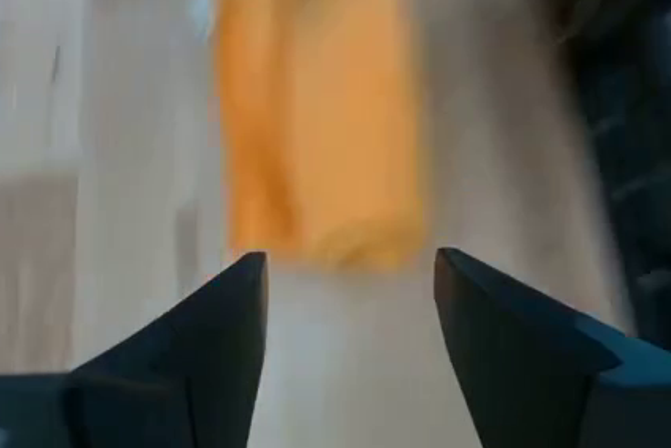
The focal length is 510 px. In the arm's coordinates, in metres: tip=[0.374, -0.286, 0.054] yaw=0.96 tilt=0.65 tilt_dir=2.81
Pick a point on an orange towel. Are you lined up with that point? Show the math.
Orange towel: pixel (315, 60)
Spot straight below the gripper: (371, 292)
Gap right in the image ~ -0.017 m
Gap up in the image ~ 0.083 m
Image right, in the arm's axes = (cos(yaw), sin(yaw)) = (cos(0.96), sin(0.96)) = (0.574, 0.819)
Image up, in the arm's axes = (-sin(yaw), cos(yaw)) = (-0.819, 0.574)
Move = gap right * image right + gap up * image up = -0.017 * (0.574, 0.819) + 0.083 * (-0.819, 0.574) = (-0.078, 0.034) m
Goal = tip + move = (0.374, -0.286) + (-0.078, 0.034) = (0.296, -0.252) m
Distance to move = sqrt((-0.078)**2 + 0.034**2) = 0.085 m
Lined up (within 0.02 m)? 0.085 >= 0.02, so no
